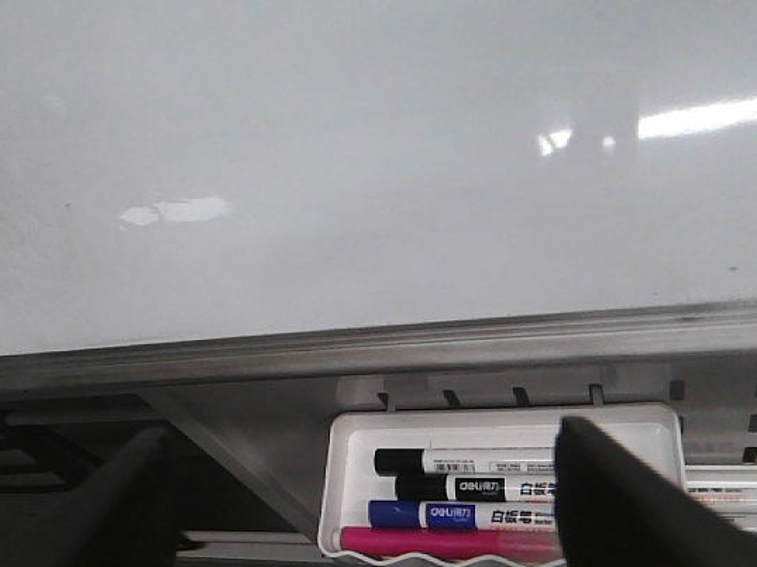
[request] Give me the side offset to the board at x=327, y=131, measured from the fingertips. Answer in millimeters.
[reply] left: 11 millimeters
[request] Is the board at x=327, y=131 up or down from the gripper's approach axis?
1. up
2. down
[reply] 1.
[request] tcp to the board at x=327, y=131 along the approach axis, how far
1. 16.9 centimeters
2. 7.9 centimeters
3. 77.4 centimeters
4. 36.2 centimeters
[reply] 1.
